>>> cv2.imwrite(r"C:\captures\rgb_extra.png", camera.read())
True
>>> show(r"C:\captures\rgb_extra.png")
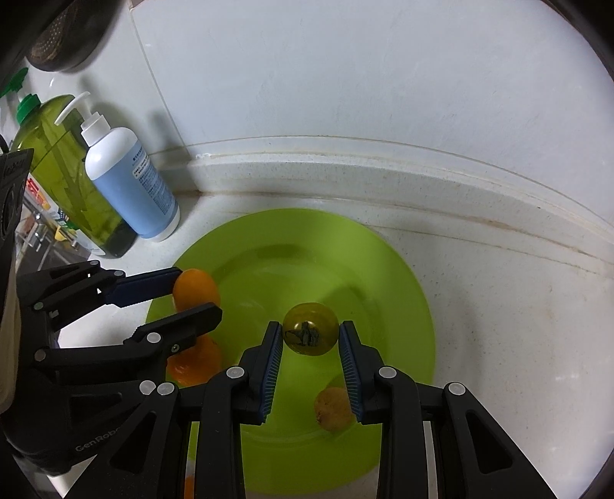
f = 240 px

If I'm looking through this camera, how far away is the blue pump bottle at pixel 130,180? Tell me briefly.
About 156 mm from the camera.
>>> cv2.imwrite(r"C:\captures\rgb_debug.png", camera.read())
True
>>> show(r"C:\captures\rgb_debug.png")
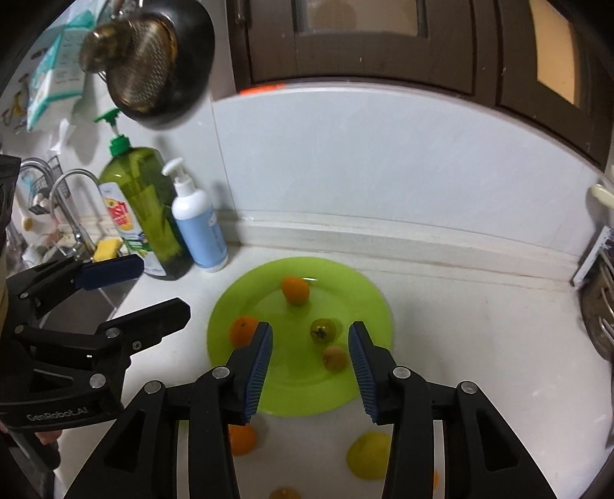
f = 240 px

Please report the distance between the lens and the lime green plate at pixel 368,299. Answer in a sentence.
I'd say 288 mm.
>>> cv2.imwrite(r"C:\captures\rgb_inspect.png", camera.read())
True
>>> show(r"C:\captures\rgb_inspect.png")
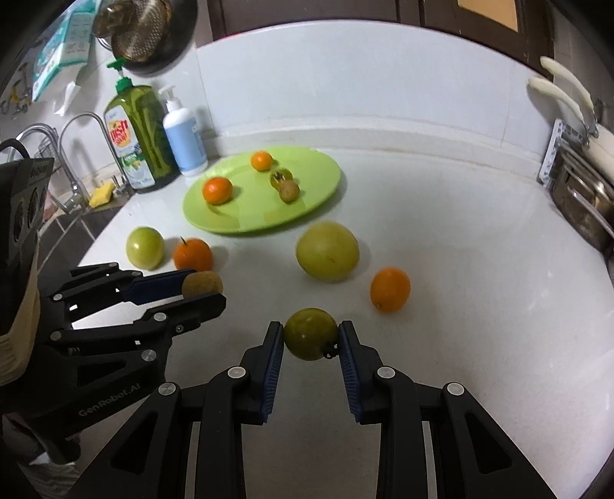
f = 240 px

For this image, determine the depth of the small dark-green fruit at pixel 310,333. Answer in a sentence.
That's 111 mm.
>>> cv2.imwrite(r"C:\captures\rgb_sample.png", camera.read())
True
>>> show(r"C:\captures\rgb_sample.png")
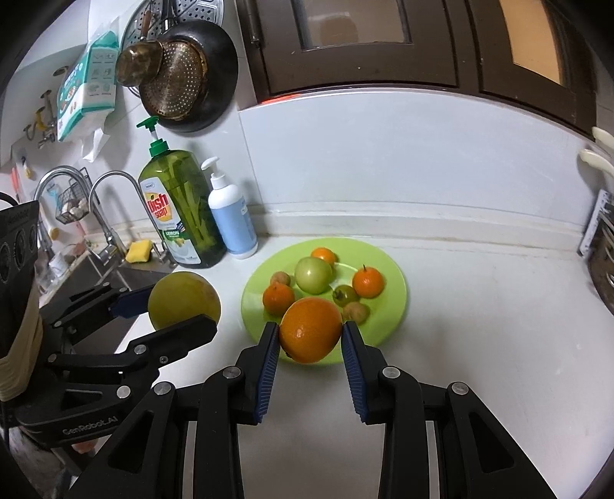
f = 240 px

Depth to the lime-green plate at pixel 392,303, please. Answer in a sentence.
The camera is 274 mm from the lime-green plate at pixel 392,303.
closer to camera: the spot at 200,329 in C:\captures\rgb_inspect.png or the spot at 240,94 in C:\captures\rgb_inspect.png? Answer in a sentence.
The spot at 200,329 in C:\captures\rgb_inspect.png is closer to the camera.
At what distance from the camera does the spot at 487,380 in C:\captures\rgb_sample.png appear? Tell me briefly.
183 mm from the camera.
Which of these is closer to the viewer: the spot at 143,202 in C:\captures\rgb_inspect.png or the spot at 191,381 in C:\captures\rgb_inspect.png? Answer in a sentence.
That would be the spot at 191,381 in C:\captures\rgb_inspect.png.
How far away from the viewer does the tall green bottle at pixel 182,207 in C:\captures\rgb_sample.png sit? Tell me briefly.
About 336 mm.
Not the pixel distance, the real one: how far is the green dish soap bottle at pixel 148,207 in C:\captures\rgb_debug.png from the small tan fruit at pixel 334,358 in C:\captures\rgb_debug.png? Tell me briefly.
Approximately 306 mm.
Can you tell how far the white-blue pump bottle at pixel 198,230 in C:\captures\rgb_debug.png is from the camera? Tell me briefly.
About 302 mm from the camera.
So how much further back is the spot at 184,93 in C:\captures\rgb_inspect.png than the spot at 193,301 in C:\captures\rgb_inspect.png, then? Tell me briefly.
208 mm.
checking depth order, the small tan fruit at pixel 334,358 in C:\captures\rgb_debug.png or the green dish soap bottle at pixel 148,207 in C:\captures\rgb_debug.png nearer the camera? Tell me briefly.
The small tan fruit, by the look of it.
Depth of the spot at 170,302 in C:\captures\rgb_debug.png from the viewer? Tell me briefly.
104 mm or so.
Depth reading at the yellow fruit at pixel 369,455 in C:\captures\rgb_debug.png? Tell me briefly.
About 140 mm.
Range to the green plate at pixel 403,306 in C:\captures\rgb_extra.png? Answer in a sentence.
I'd say 152 mm.
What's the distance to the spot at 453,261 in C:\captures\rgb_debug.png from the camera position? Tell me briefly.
334 mm or so.
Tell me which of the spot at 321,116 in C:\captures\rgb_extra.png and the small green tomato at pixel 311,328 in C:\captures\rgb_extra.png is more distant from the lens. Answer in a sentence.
That's the spot at 321,116 in C:\captures\rgb_extra.png.
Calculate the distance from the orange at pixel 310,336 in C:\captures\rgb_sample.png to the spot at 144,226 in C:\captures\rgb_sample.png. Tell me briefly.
Around 689 mm.
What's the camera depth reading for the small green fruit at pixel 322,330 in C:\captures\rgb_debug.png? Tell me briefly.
248 mm, roughly.
